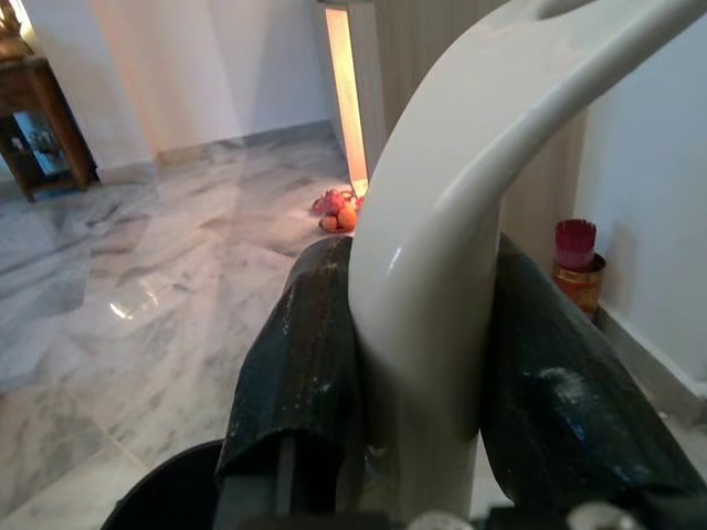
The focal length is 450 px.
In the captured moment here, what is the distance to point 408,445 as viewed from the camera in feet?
0.224

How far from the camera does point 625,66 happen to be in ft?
0.229

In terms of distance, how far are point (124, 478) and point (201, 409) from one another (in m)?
0.199

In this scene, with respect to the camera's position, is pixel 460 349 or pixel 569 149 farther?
pixel 569 149

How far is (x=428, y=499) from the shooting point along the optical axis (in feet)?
0.244

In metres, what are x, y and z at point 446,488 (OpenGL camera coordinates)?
(0.016, -0.039, -0.076)

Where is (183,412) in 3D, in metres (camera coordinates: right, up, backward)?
(-0.393, -0.359, -1.037)

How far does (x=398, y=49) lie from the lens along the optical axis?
2.799 feet

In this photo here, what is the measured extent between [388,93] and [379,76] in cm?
4.0

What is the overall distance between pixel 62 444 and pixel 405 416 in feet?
4.016

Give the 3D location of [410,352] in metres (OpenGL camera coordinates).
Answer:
(0.008, -0.013, -0.061)

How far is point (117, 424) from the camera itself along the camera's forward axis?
103.4cm

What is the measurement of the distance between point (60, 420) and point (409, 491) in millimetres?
1279

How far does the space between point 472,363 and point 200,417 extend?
3.533ft

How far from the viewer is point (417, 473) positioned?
0.234 feet

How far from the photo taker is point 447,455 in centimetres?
7.2

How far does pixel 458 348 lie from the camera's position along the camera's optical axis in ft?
0.207

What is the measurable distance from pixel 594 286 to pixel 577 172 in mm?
268

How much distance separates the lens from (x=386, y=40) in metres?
0.844

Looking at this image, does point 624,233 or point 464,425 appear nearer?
point 464,425

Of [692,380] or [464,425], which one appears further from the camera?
[692,380]
